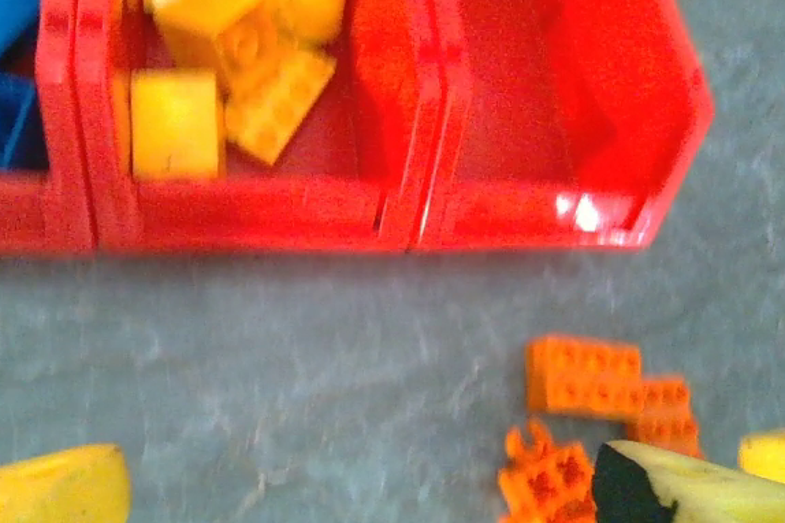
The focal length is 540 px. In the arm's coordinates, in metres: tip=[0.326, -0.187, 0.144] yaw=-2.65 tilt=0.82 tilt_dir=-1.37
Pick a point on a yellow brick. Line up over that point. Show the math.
Yellow brick: pixel (219, 28)
Where the gripper would land: (265, 461)
Offset right in the picture ≈ -0.029 m
Offset up in the picture ≈ 0.163 m
Picture right, in the arm's axes = (cos(yaw), sin(yaw)) = (cos(-2.65), sin(-2.65)) = (-0.882, -0.472)
Picture up, in the arm's axes = (-sin(yaw), cos(yaw)) = (0.472, -0.882)
Move = offset right · picture right + offset up · picture up = -0.029 · (-0.882, -0.472) + 0.163 · (0.472, -0.882) = (0.103, -0.130) m
Target = tip + move = (0.326, -0.187) + (0.103, -0.130) = (0.429, -0.317) m
Length of the move = √(0.103² + (-0.130)²) = 0.166 m
Already lined up (within 0.02 m)? 0.166 ≥ 0.02, so no
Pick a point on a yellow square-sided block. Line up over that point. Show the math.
Yellow square-sided block: pixel (264, 121)
Where the gripper would land: (265, 461)
Offset right in the picture ≈ -0.007 m
Offset up in the picture ≈ 0.146 m
Picture right, in the arm's axes = (cos(yaw), sin(yaw)) = (cos(-2.65), sin(-2.65)) = (-0.882, -0.472)
Picture up, in the arm's axes = (-sin(yaw), cos(yaw)) = (0.472, -0.882)
Move = offset right · picture right + offset up · picture up = -0.007 · (-0.882, -0.472) + 0.146 · (0.472, -0.882) = (0.075, -0.125) m
Target = tip + move = (0.326, -0.187) + (0.075, -0.125) = (0.401, -0.312) m
Length of the move = √(0.075² + (-0.125)²) = 0.146 m
Already lined up (within 0.02 m)? 0.146 ≥ 0.02, so no
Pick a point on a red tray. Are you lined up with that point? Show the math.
Red tray: pixel (577, 114)
Where the gripper would land: (265, 461)
Offset right in the picture ≈ 0.156 m
Offset up in the picture ≈ 0.171 m
Picture right, in the arm's axes = (cos(yaw), sin(yaw)) = (cos(-2.65), sin(-2.65)) = (-0.882, -0.472)
Picture up, in the arm's axes = (-sin(yaw), cos(yaw)) = (0.472, -0.882)
Move = offset right · picture right + offset up · picture up = 0.156 · (-0.882, -0.472) + 0.171 · (0.472, -0.882) = (-0.057, -0.224) m
Target = tip + move = (0.326, -0.187) + (-0.057, -0.224) = (0.269, -0.411) m
Length of the move = √((-0.057)² + (-0.224)²) = 0.231 m
Lined up (within 0.02 m)? 0.231 ≥ 0.02, so no
